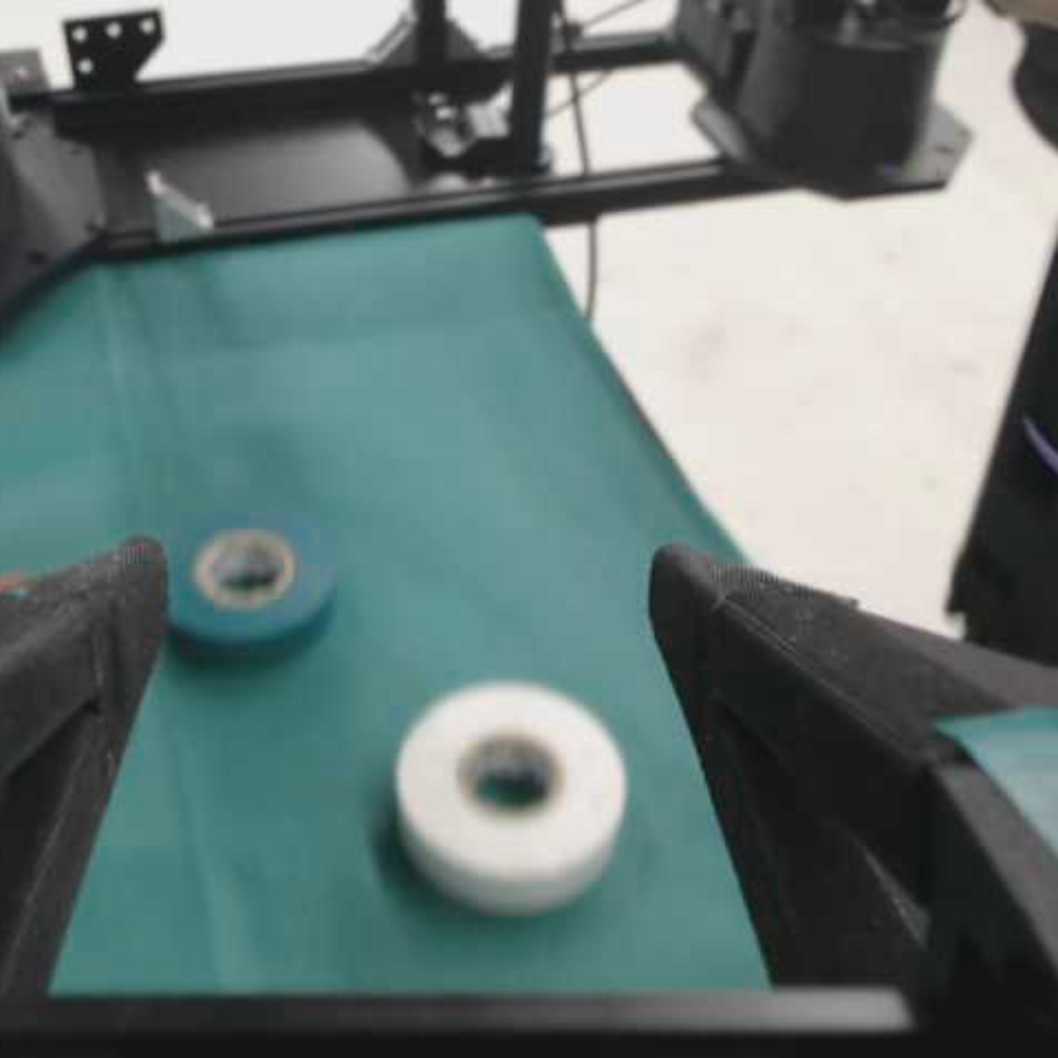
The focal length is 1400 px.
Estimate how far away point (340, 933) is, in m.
0.446
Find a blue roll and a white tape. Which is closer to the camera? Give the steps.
Blue roll: at (252, 574), depth ≈ 55.2 cm
White tape: at (510, 781), depth ≈ 49.4 cm
Depths: 49.4 < 55.2
Closer to the camera: white tape
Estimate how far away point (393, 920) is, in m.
0.450
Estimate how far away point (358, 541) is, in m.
0.582
